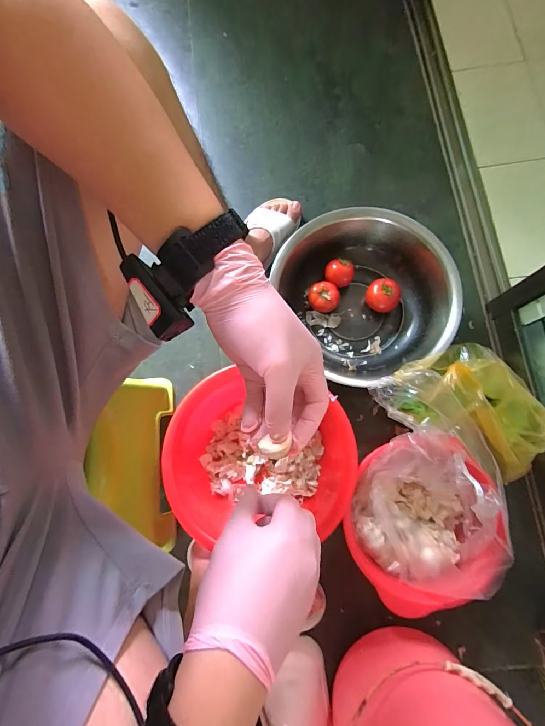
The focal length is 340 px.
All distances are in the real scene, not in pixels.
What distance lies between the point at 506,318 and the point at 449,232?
249 mm

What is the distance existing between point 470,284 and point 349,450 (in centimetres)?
50.0

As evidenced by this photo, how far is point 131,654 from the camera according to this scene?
12.94 inches

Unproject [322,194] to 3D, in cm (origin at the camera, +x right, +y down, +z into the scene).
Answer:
(12.4, -41.5, 83.9)

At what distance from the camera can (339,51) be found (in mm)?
932

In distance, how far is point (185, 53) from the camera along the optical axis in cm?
94.3

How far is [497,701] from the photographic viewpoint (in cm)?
49.5

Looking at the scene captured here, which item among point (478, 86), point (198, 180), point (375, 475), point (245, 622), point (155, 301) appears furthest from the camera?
point (478, 86)

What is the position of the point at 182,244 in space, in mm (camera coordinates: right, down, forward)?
(-63, -83, 238)

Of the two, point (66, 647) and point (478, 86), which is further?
point (478, 86)

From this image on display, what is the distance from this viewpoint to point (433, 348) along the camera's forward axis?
641mm

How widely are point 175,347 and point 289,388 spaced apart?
595 mm

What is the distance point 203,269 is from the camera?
0.796 ft

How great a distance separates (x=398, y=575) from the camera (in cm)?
60.5

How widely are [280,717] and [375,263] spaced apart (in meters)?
0.834

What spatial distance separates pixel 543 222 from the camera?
851 mm

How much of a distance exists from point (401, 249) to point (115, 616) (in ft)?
2.529

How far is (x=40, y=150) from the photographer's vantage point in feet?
0.810

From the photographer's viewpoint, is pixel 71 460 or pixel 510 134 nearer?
pixel 71 460

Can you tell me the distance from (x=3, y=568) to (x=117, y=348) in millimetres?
232

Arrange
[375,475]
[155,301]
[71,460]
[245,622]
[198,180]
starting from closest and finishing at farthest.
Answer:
[245,622]
[198,180]
[155,301]
[71,460]
[375,475]

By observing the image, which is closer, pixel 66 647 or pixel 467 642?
pixel 66 647

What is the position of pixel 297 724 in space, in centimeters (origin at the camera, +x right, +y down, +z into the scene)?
(3.7, 53.5, 50.3)
